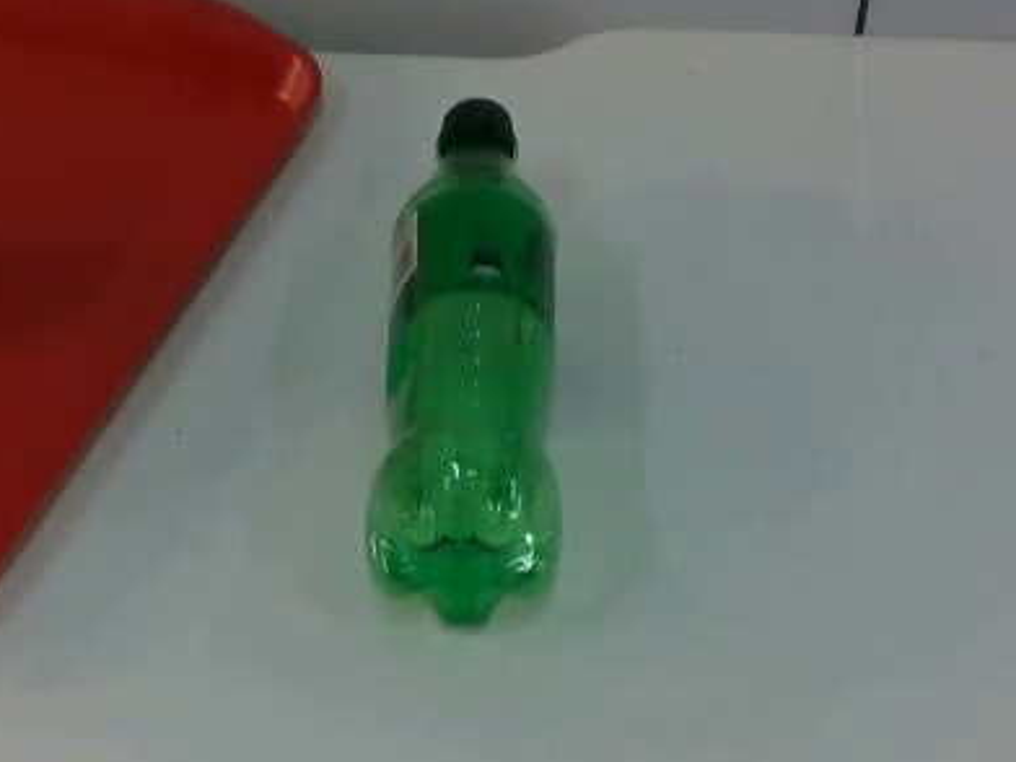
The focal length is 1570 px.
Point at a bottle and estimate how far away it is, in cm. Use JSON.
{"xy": [462, 509], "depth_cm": 47.5}
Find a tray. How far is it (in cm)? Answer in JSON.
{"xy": [42, 143], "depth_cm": 69.0}
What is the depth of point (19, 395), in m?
0.585
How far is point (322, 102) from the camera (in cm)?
70.7
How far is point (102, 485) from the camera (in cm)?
55.7
